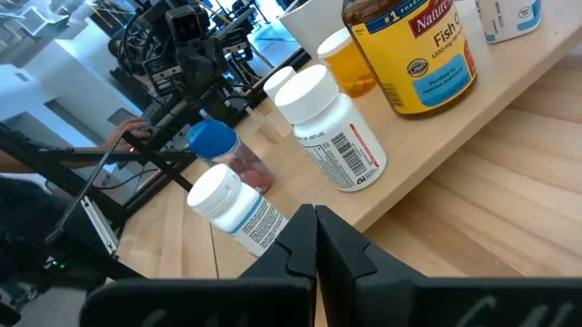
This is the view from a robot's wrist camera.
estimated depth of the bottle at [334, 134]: 8 inches
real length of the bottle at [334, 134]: 4 inches
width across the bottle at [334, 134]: 2 inches
